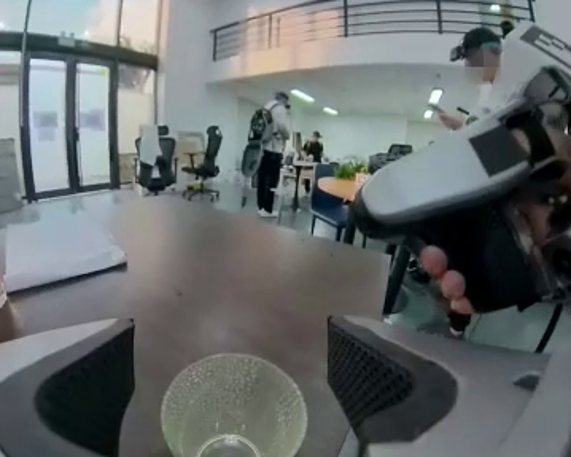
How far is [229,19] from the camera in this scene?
3885 millimetres

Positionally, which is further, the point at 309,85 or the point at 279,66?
the point at 309,85

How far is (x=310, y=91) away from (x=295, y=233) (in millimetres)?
5114

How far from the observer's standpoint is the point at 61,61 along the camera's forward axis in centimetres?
210.7

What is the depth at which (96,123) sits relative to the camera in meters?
2.975

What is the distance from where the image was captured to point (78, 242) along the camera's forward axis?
0.376m

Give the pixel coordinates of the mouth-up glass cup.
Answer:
(233, 424)

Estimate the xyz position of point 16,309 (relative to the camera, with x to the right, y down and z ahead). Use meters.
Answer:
(-0.355, 0.127, 0.197)

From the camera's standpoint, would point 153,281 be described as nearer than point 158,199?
Yes

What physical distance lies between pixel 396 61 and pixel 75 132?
5.164m

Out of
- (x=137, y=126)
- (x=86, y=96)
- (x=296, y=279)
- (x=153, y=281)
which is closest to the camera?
(x=153, y=281)

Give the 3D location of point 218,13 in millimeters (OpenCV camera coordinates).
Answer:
(-1237, -4702, 3925)

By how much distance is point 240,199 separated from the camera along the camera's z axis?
158.48 inches

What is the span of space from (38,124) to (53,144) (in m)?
0.377

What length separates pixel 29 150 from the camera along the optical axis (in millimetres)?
2128

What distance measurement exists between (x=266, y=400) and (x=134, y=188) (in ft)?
14.968

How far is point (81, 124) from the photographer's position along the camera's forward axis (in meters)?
2.770

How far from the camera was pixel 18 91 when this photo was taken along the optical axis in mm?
1710
